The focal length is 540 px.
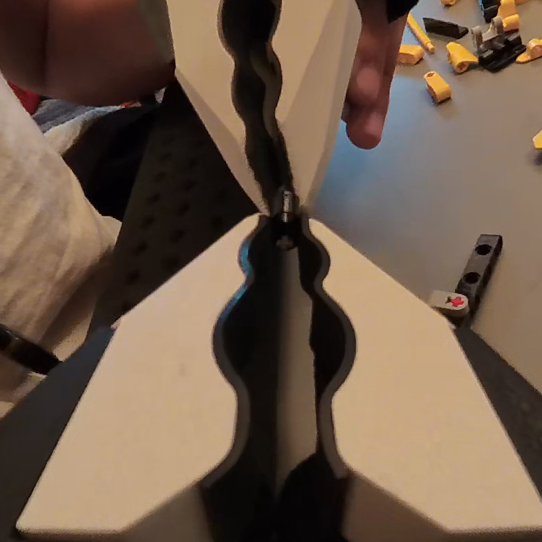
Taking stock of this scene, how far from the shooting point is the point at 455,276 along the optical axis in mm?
213

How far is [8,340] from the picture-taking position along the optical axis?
0.759ft

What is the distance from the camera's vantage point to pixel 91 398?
0.082m

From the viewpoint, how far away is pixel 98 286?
1.019 feet

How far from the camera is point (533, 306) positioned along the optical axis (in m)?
0.190
